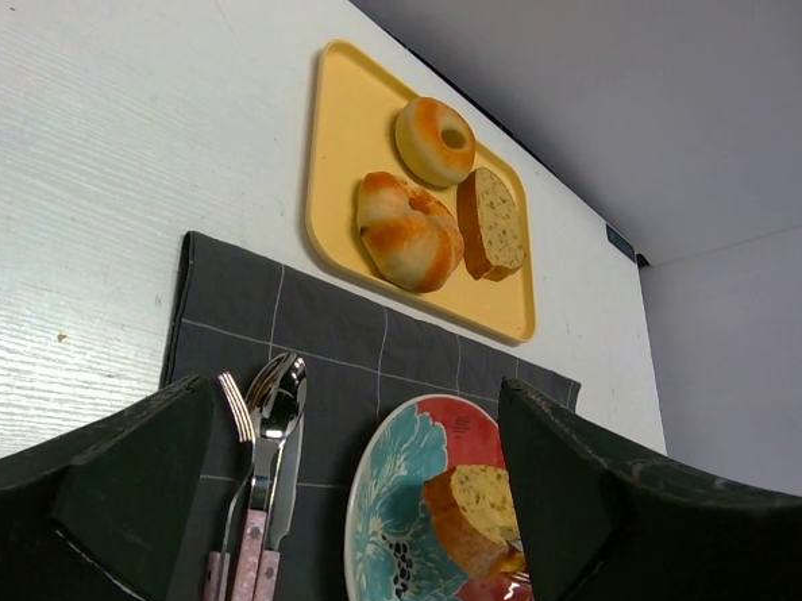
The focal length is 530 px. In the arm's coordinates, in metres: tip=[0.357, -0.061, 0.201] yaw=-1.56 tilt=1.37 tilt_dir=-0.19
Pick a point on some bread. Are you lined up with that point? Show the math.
Bread: at (488, 216)
Spot straight below the gripper: (116, 460)
Offset right in the image ≈ 0.299 m
Offset up in the image ≈ 0.271 m
Image right, in the arm's axes = (cos(yaw), sin(yaw)) = (cos(-1.56), sin(-1.56)) = (0.011, -1.000)
Image up, in the arm's axes = (-sin(yaw), cos(yaw)) = (1.000, 0.011)
Move = offset right × image right + offset up × image up = 0.299 × (0.011, -1.000) + 0.271 × (1.000, 0.011) = (0.274, -0.296) m
New position = tip + move = (0.357, -0.061) + (0.274, -0.296) = (0.631, -0.357) m
Length of the move = √(0.274² + (-0.296)²) = 0.403 m
Lined up (within 0.02 m)? 0.403 ≥ 0.02, so no
